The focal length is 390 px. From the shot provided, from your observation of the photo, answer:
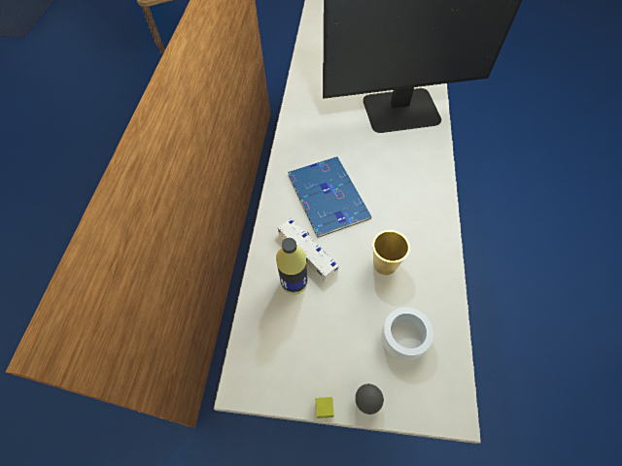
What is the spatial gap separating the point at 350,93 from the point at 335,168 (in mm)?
233

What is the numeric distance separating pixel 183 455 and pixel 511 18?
1671 mm

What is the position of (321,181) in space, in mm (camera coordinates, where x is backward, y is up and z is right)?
(-1081, 145, 28)

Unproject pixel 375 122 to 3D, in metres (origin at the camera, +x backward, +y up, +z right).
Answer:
(-1.198, 0.340, 0.199)

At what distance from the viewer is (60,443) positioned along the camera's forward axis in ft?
4.468

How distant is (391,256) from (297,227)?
9.58 inches

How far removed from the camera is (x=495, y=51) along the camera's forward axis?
1097 millimetres

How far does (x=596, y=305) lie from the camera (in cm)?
158.4

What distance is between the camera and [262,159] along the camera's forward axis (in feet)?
6.618

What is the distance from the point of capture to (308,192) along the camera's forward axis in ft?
3.481

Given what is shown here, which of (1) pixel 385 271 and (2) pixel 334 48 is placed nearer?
(1) pixel 385 271

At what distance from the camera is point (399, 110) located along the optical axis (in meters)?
1.224

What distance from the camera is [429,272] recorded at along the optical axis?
94.7 centimetres

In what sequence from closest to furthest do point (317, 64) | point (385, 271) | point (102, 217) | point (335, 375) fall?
1. point (102, 217)
2. point (335, 375)
3. point (385, 271)
4. point (317, 64)

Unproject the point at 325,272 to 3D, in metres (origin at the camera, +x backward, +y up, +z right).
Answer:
(-0.910, -0.092, 0.033)

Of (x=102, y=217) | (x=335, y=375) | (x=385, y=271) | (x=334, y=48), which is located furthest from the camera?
(x=334, y=48)

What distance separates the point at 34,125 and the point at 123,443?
180.3 centimetres

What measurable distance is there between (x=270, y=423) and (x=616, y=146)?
7.107 feet

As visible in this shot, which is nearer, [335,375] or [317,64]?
[335,375]

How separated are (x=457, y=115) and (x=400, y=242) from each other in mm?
1545

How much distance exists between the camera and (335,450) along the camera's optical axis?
1.335 meters

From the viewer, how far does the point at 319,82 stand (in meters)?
1.315
